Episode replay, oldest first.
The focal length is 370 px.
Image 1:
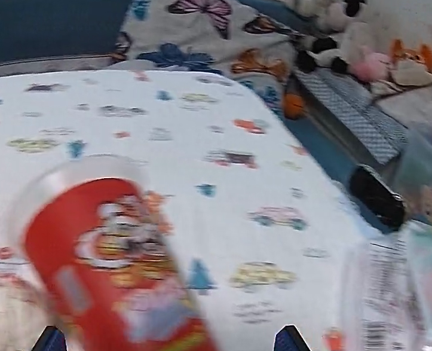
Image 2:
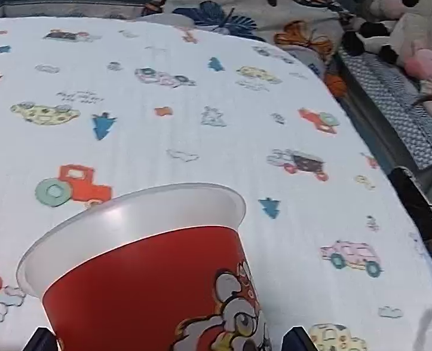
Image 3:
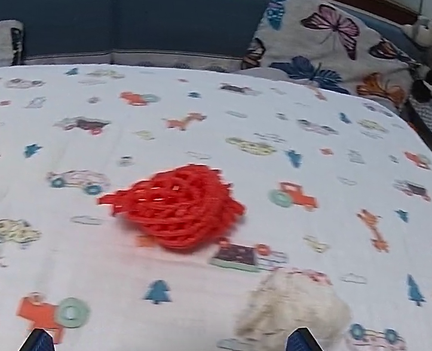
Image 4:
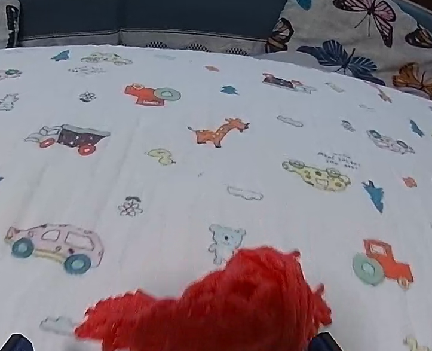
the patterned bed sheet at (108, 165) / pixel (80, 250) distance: 6.7 centimeters
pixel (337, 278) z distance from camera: 18.8 centimeters
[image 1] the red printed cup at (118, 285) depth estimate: 14.9 centimeters
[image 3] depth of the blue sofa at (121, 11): 109.7 centimeters
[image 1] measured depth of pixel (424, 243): 24.4 centimeters
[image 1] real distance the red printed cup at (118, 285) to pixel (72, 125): 26.5 centimeters
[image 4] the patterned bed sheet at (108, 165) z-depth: 22.2 centimeters
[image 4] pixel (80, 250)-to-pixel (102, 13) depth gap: 80.7 centimeters
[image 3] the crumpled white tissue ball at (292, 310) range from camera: 18.1 centimeters
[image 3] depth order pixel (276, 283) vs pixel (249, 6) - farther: pixel (249, 6)
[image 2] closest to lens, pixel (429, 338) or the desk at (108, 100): pixel (429, 338)
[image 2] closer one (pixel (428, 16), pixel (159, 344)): pixel (159, 344)
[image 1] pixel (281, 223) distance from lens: 31.3 centimeters
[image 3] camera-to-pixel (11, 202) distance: 26.1 centimeters
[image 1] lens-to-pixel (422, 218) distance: 79.0 centimeters
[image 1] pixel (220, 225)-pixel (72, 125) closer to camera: pixel (220, 225)
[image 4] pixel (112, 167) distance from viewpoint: 22.1 centimeters
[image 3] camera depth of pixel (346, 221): 31.7 centimeters
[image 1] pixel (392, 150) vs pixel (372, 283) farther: pixel (392, 150)
